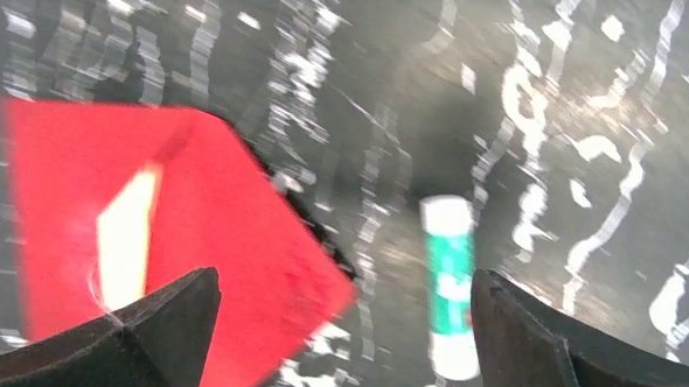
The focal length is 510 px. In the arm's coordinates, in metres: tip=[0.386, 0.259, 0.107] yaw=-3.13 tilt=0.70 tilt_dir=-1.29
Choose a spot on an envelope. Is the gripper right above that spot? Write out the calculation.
Envelope: at (148, 201)
Going straight down, the gripper lands at: (391, 218)
Gap right in the image ~ -0.125 m
Gap up in the image ~ 0.004 m
Image right, in the arm's axes = (cos(yaw), sin(yaw)) = (cos(-3.13), sin(-3.13)) = (-1.000, -0.012)
Image up, in the arm's axes = (-sin(yaw), cos(yaw)) = (0.012, -1.000)
Move = gap right * image right + gap up * image up = -0.125 * (-1.000, -0.012) + 0.004 * (0.012, -1.000) = (0.125, -0.003) m
Target = tip + move = (0.386, 0.259) + (0.125, -0.003) = (0.511, 0.256) m
Length of the move = sqrt(0.125**2 + (-0.003)**2) = 0.125 m
Lined up (within 0.02 m)? 0.125 >= 0.02, so no
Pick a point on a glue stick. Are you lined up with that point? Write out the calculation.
Glue stick: at (447, 216)
Going straight down, the gripper lands at: (391, 218)
Gap right in the image ~ 0.027 m
Gap up in the image ~ 0.005 m
Image right, in the arm's axes = (cos(yaw), sin(yaw)) = (cos(-3.13), sin(-3.13)) = (-1.000, -0.012)
Image up, in the arm's axes = (-sin(yaw), cos(yaw)) = (0.012, -1.000)
Move = gap right * image right + gap up * image up = 0.027 * (-1.000, -0.012) + 0.005 * (0.012, -1.000) = (-0.027, -0.005) m
Target = tip + move = (0.386, 0.259) + (-0.027, -0.005) = (0.359, 0.254) m
Length of the move = sqrt((-0.027)**2 + (-0.005)**2) = 0.027 m
Lined up (within 0.02 m)? 0.027 >= 0.02, so no
